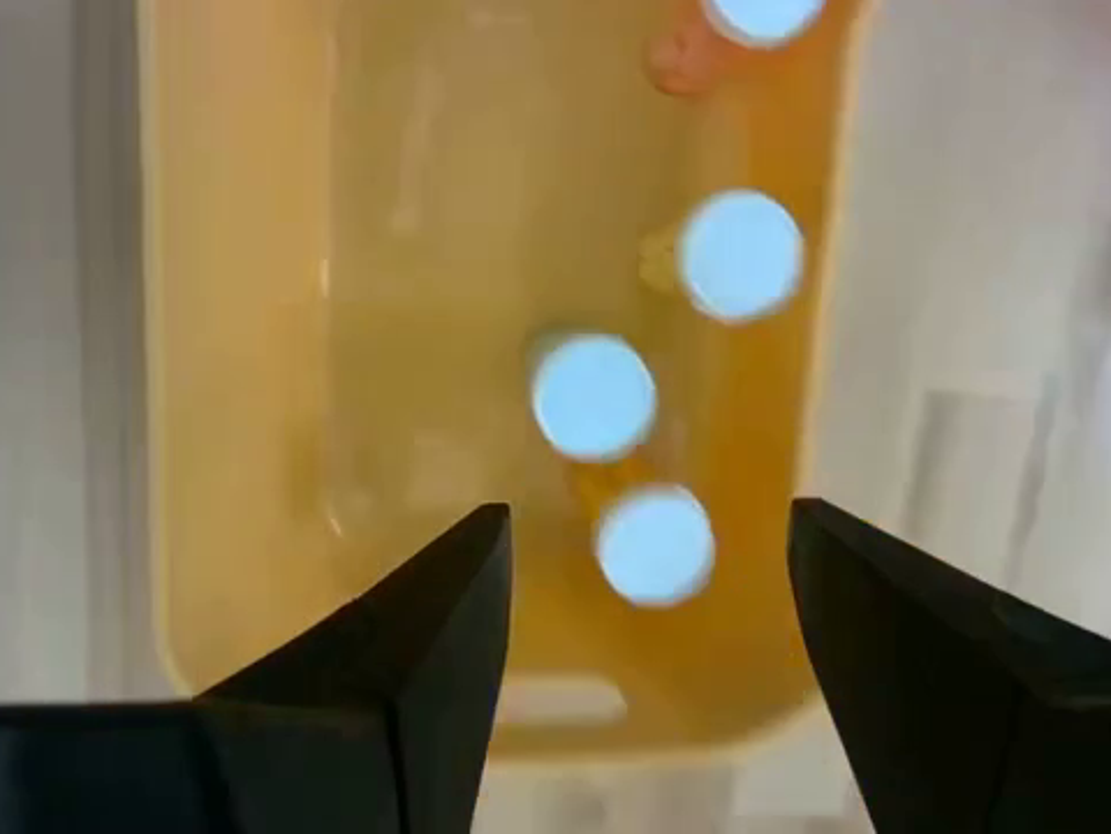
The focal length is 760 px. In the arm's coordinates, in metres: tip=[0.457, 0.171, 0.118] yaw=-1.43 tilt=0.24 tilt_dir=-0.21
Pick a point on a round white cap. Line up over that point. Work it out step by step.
Round white cap: at (591, 381)
Spot straight below the gripper: (622, 460)
Gap right in the picture ~ -0.008 m
Gap up in the picture ~ 0.017 m
Picture right, in the arm's axes = (cos(yaw), sin(yaw)) = (cos(-1.43), sin(-1.43)) = (0.140, -0.990)
Picture up, in the arm's axes = (-sin(yaw), cos(yaw)) = (0.990, 0.140)
Move = gap right * picture right + gap up * picture up = -0.008 * (0.140, -0.990) + 0.017 * (0.990, 0.140) = (0.016, 0.010) m
New position = tip + move = (0.457, 0.171) + (0.016, 0.010) = (0.473, 0.181) m
Distance to move = sqrt(0.016**2 + 0.010**2) = 0.019 m
Lined up before the move (within 0.02 m)? 0.019 < 0.02, so yes
